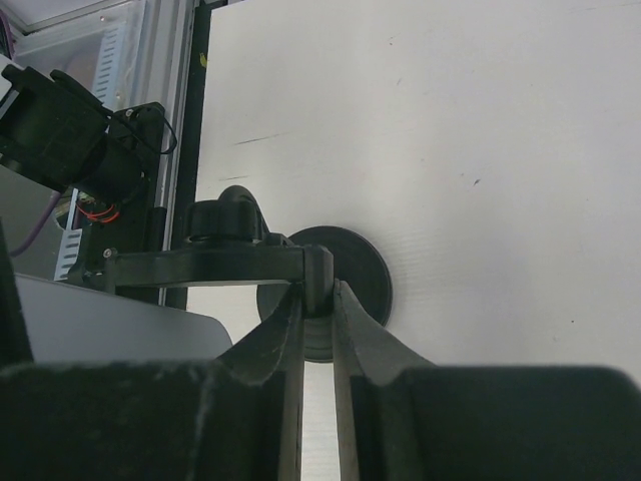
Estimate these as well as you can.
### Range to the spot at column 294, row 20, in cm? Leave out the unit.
44.8

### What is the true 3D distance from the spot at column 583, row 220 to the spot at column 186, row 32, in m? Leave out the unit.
0.494

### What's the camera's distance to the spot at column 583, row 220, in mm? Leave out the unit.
297

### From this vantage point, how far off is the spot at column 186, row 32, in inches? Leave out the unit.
19.6

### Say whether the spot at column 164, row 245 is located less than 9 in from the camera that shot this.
no

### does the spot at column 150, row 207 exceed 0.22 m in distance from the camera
yes

